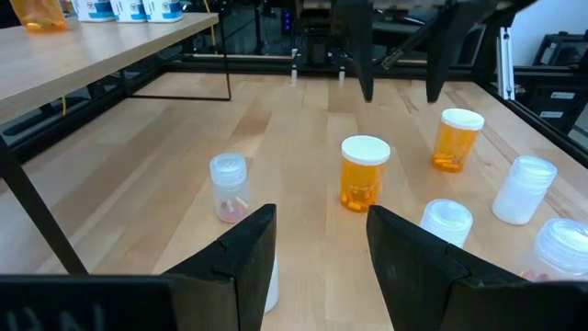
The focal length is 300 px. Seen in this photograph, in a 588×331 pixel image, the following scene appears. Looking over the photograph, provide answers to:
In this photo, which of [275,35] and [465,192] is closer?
[465,192]

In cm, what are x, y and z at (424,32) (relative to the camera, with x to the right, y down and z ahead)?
(27.3, -29.1, 63.3)

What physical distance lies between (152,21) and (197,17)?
6.4 centimetres

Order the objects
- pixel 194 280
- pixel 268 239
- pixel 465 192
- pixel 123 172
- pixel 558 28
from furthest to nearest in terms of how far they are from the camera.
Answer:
pixel 558 28
pixel 123 172
pixel 465 192
pixel 268 239
pixel 194 280

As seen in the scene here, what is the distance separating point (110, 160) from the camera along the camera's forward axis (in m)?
0.383

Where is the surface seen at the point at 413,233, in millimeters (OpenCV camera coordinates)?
(32, 17, 80)

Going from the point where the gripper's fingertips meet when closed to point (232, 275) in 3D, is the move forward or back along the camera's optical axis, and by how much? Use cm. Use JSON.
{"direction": "back", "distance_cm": 5.0}

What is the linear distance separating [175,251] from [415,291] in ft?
0.780

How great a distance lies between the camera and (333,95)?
1.938ft

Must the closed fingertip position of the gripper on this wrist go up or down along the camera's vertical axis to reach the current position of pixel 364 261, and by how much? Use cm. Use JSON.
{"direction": "down", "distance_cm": 6.0}

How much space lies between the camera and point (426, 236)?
0.254 ft

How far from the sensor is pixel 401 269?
77 millimetres

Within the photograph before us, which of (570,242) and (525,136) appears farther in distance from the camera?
(525,136)

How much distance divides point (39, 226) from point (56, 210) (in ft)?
0.479

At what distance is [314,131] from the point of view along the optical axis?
0.461m

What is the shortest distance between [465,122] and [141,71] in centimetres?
64.3

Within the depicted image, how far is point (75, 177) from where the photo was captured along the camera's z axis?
1.150ft

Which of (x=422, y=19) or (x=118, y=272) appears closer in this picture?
(x=118, y=272)

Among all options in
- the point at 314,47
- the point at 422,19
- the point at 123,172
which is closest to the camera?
the point at 123,172

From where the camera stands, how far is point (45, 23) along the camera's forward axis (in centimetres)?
31.8

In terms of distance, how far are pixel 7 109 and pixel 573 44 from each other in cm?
395.5

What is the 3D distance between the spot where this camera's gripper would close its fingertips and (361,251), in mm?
170

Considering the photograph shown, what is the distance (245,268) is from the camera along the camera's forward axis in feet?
0.218

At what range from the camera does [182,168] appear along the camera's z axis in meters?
0.369

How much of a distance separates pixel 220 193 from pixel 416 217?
19.5 cm

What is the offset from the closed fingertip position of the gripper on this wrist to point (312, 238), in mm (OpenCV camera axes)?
(5, 46, 166)

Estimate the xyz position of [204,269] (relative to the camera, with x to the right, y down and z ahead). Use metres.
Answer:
(-0.019, 0.021, 0.061)
